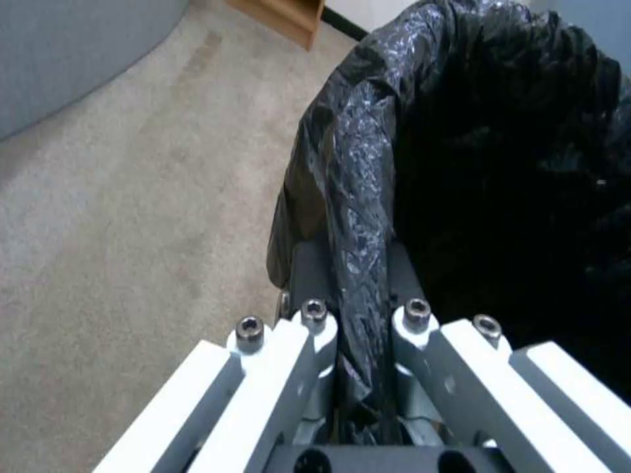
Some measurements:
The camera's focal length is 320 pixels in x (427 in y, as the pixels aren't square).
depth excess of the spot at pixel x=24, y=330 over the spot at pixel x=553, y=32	248 mm.
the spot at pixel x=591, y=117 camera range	170 mm.
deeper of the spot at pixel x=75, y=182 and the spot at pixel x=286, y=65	The spot at pixel x=286, y=65.
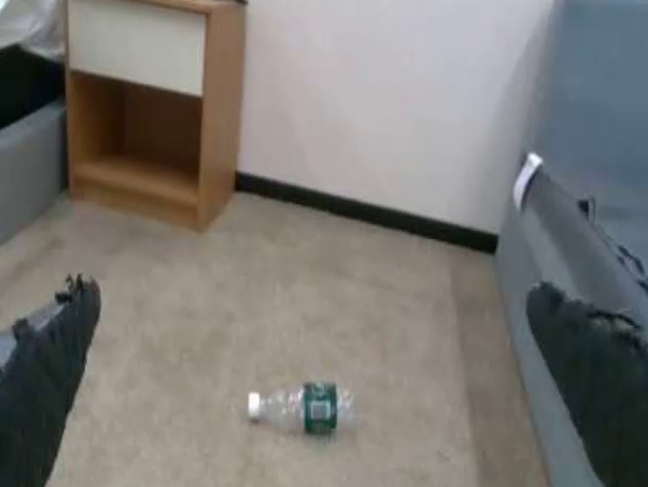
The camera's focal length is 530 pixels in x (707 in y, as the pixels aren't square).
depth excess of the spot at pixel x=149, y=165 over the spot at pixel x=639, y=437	1461 mm.
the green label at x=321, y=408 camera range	855 mm.
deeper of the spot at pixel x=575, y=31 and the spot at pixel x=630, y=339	The spot at pixel x=575, y=31.
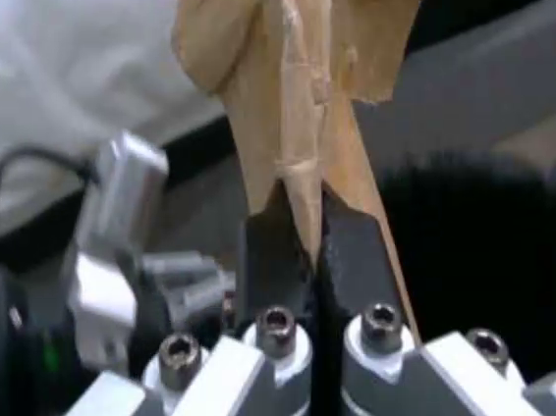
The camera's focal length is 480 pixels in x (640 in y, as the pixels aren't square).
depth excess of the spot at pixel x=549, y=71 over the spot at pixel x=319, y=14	815 mm.
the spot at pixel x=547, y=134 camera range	974 mm.
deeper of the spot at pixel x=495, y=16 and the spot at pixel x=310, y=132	The spot at pixel x=495, y=16.
